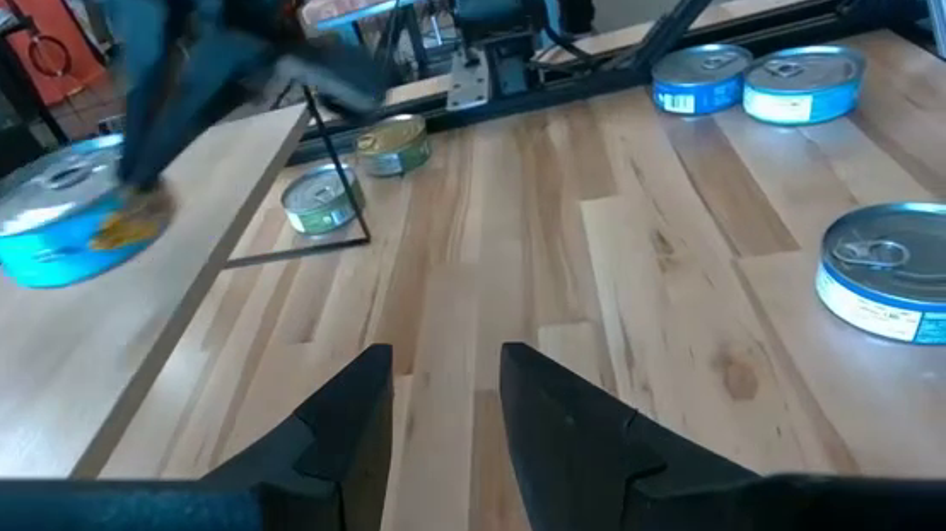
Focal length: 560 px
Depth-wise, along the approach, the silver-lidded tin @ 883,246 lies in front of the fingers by 20.1 centimetres.
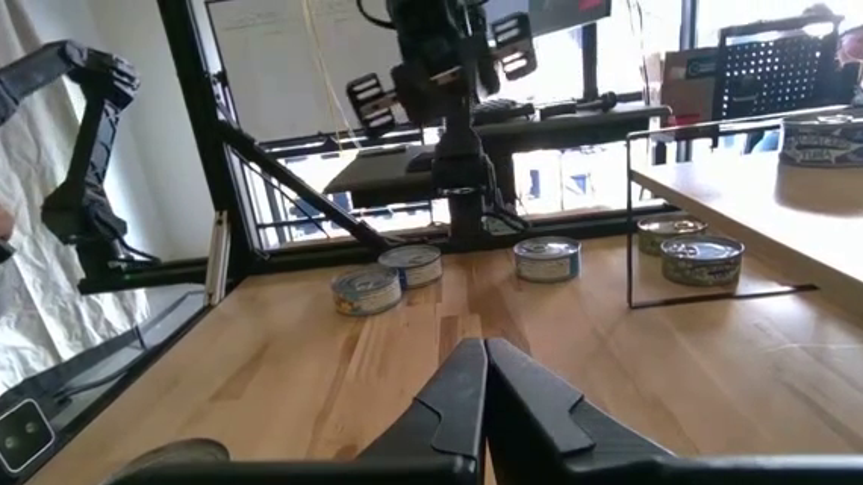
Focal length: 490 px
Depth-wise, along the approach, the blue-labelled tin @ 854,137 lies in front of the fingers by 28.3 centimetres.
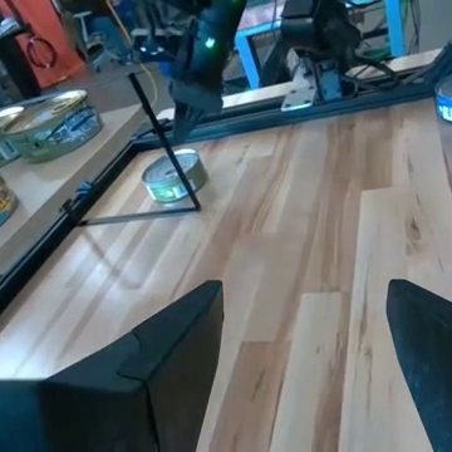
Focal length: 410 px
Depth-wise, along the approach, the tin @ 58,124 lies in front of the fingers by 27.6 centimetres.
